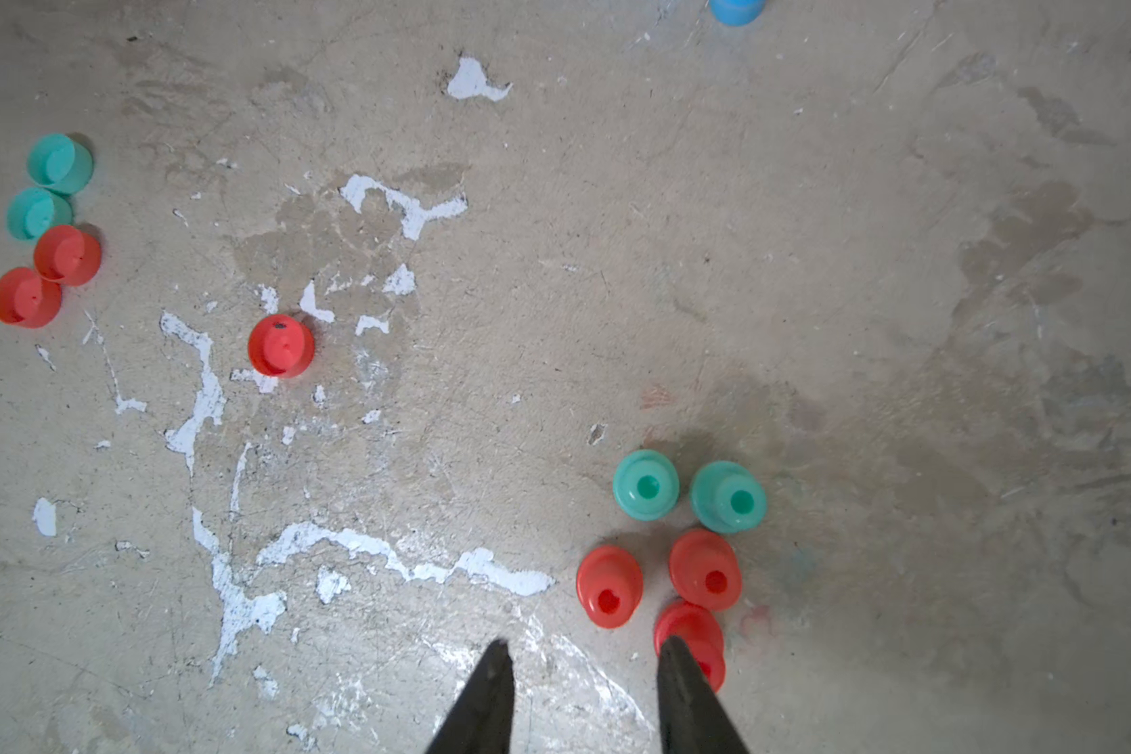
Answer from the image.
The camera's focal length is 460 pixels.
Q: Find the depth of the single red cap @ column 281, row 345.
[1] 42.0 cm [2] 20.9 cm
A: [2]
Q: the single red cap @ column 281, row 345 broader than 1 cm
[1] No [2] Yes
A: [2]
